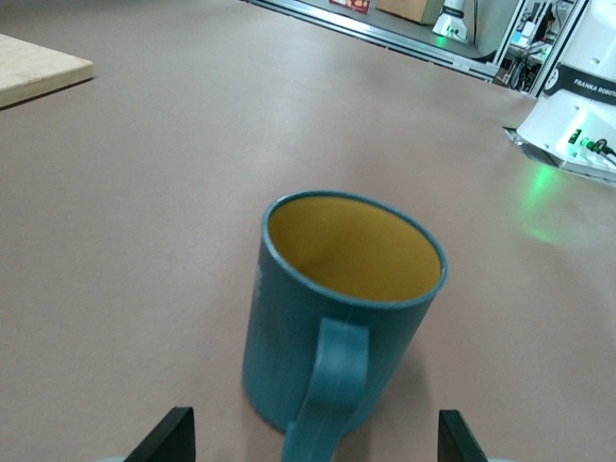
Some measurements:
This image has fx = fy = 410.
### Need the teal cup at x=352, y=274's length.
11.6 centimeters

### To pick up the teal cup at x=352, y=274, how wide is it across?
6.8 centimeters

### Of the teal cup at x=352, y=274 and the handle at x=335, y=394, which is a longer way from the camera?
the teal cup

